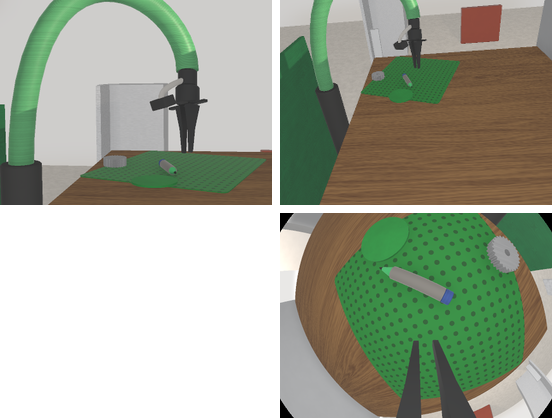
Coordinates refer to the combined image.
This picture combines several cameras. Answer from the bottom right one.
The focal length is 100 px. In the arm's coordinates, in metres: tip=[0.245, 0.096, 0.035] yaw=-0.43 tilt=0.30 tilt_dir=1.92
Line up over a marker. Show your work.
Marker: pixel (419, 284)
Where the gripper would land: (428, 332)
Gap right in the image ≈ -0.009 m
Gap up in the image ≈ 0.067 m
Image right, in the arm's axes = (cos(yaw), sin(yaw)) = (cos(-0.43), sin(-0.43)) = (0.909, -0.417)
Image up, in the arm's axes = (-sin(yaw), cos(yaw)) = (0.417, 0.909)
Move = gap right · image right + gap up · image up = -0.009 · (0.909, -0.417) + 0.067 · (0.417, 0.909) = (0.020, 0.065) m
Target = tip + move = (0.245, 0.096) + (0.020, 0.065) = (0.265, 0.161) m
Length of the move = √(0.020² + 0.065²) = 0.068 m
Lined up to begin with (within 0.02 m)? 0.068 ≥ 0.02, so no
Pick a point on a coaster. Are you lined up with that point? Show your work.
Coaster: pixel (384, 239)
Where the gripper would land: (428, 332)
Gap right in the image ≈ -0.066 m
Gap up in the image ≈ 0.150 m
Image right, in the arm's axes = (cos(yaw), sin(yaw)) = (cos(-0.43), sin(-0.43)) = (0.909, -0.417)
Image up, in the arm's axes = (-sin(yaw), cos(yaw)) = (0.417, 0.909)
Move = gap right · image right + gap up · image up = -0.066 · (0.909, -0.417) + 0.150 · (0.417, 0.909) = (0.003, 0.164) m
Target = tip + move = (0.245, 0.096) + (0.003, 0.164) = (0.248, 0.260) m
Length of the move = √(0.003² + 0.164²) = 0.164 m
Lined up (within 0.02 m)? 0.164 ≥ 0.02, so no
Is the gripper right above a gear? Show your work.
Gear: pixel (500, 255)
Where the gripper would land: (428, 332)
Gap right in the image ≈ 0.103 m
Gap up in the image ≈ 0.113 m
Image right, in the arm's axes = (cos(yaw), sin(yaw)) = (cos(-0.43), sin(-0.43)) = (0.909, -0.417)
Image up, in the arm's axes = (-sin(yaw), cos(yaw)) = (0.417, 0.909)
Move = gap right · image right + gap up · image up = 0.103 · (0.909, -0.417) + 0.113 · (0.417, 0.909) = (0.141, 0.060) m
Target = tip + move = (0.245, 0.096) + (0.141, 0.060) = (0.386, 0.156) m
Length of the move = √(0.141² + 0.060²) = 0.153 m
Lined up (within 0.02 m)? 0.153 ≥ 0.02, so no
